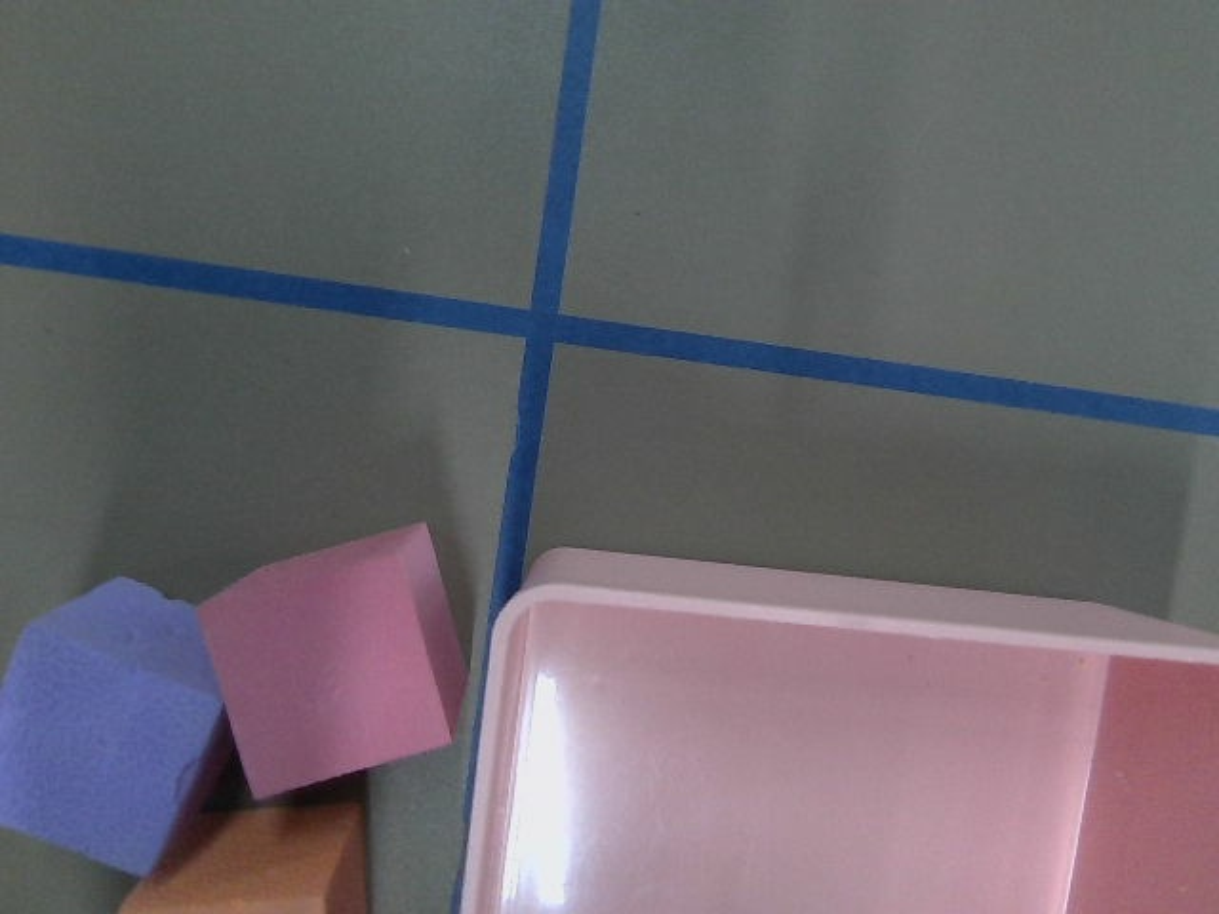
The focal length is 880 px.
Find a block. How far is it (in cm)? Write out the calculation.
Location: (117, 747)
Edges: (66, 846), (162, 596)
Size in the image = sqrt((162 - 66)^2 + (846 - 596)^2) = 268 px
True size: about 8.0 cm
Distance = focal length * true size / size in the image = 880 * 8.0 / 268 = 26.3 cm
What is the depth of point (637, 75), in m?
0.304
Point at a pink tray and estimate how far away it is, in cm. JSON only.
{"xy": [717, 737], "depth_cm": 32.5}
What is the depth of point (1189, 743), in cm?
29.7
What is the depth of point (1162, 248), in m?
0.326
